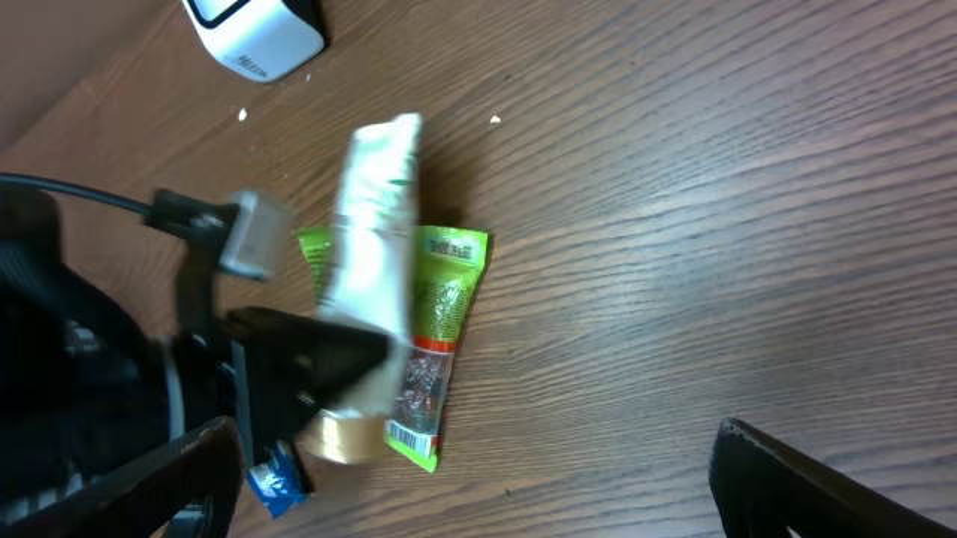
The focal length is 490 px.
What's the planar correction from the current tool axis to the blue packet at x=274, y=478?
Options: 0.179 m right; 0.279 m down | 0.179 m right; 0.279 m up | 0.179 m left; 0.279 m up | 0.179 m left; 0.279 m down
0.179 m left; 0.279 m down
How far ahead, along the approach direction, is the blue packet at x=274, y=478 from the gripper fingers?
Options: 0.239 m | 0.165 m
0.239 m
